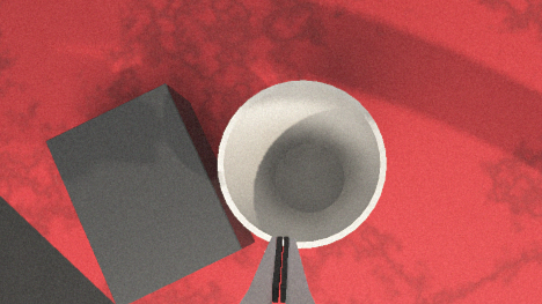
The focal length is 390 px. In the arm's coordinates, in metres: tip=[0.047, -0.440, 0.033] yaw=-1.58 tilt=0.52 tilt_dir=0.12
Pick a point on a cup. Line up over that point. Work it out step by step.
Cup: pixel (301, 163)
Where the gripper would land: (296, 231)
Gap right in the image ~ -0.003 m
Gap up in the image ~ 0.048 m
Image right, in the arm's axes = (cos(yaw), sin(yaw)) = (cos(-1.58), sin(-1.58)) = (-0.009, -1.000)
Image up, in the arm's axes = (-sin(yaw), cos(yaw)) = (1.000, -0.009)
Move = gap right * image right + gap up * image up = -0.003 * (-0.009, -1.000) + 0.048 * (1.000, -0.009) = (0.048, 0.003) m
New position = tip + move = (0.047, -0.440) + (0.048, 0.003) = (0.095, -0.437) m
Length of the move = sqrt(0.048**2 + 0.003**2) = 0.048 m
Already lined up (within 0.02 m)? 0.048 >= 0.02, so no
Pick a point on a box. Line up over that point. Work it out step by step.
Box: pixel (147, 193)
Where the gripper would land: (296, 231)
Gap right in the image ~ -0.102 m
Gap up in the image ~ 0.021 m
Image right, in the arm's axes = (cos(yaw), sin(yaw)) = (cos(-1.58), sin(-1.58)) = (-0.009, -1.000)
Image up, in the arm's axes = (-sin(yaw), cos(yaw)) = (1.000, -0.009)
Move = gap right * image right + gap up * image up = -0.102 * (-0.009, -1.000) + 0.021 * (1.000, -0.009) = (0.022, 0.102) m
New position = tip + move = (0.047, -0.440) + (0.022, 0.102) = (0.069, -0.338) m
Length of the move = sqrt(0.022**2 + 0.102**2) = 0.104 m
Already lined up (within 0.02 m)? 0.104 >= 0.02, so no
